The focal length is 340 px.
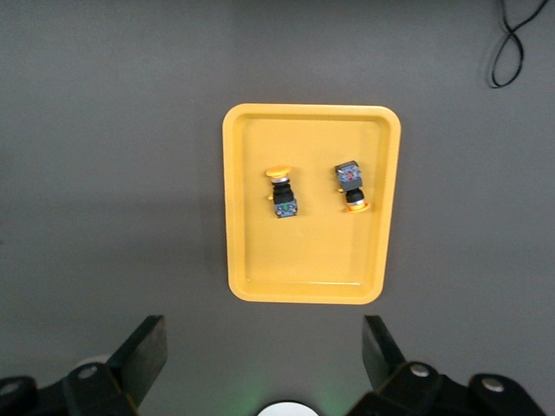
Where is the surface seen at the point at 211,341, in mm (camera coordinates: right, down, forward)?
(-135, 261, 657)

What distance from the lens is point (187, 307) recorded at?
2.083 feet

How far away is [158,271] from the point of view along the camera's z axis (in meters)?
0.615

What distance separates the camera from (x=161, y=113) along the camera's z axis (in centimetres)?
53.1

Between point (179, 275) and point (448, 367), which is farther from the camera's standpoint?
point (448, 367)

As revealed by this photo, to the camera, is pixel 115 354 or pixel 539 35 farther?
pixel 539 35

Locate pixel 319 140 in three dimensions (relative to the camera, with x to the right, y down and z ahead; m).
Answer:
(0.063, -0.109, 0.534)

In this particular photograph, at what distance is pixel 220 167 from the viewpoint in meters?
0.554

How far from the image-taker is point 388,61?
49.7 cm

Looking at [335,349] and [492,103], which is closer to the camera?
[492,103]

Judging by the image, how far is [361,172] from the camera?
1.796 ft

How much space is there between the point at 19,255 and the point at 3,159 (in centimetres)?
17.9

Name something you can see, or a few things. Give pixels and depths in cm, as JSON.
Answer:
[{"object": "yellow tray", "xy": [312, 260], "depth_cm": 59.8}]

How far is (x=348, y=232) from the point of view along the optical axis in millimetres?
580

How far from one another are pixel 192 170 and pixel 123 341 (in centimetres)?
38.2

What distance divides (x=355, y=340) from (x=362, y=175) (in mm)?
322

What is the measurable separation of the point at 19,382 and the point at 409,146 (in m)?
0.539

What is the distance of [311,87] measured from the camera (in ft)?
1.679
